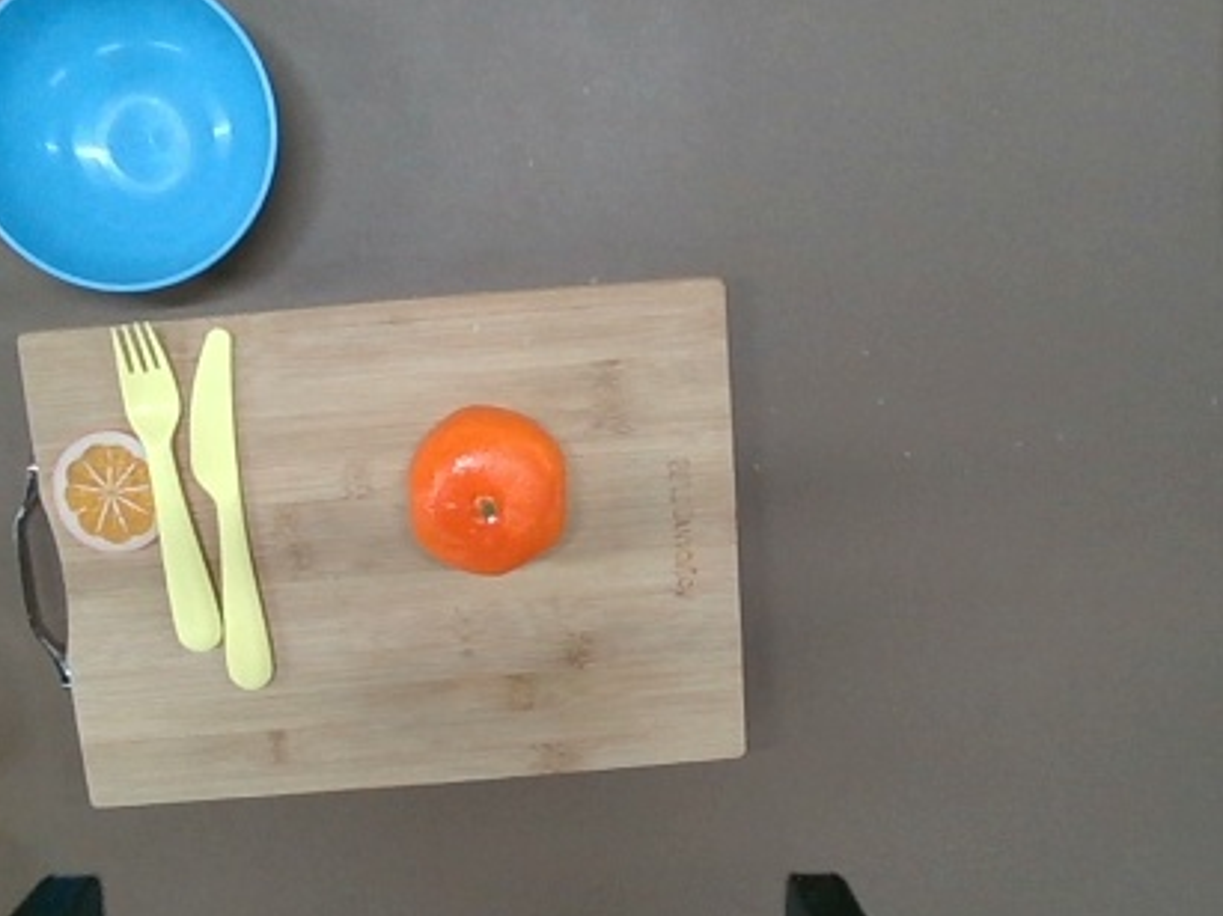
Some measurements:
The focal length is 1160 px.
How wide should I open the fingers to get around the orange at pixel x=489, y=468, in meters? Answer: 0.068 m
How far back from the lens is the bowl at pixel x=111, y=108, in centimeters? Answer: 51.0 cm
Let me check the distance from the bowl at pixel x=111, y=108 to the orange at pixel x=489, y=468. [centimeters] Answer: 23.3 cm
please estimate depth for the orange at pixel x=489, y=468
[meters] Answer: 0.487 m
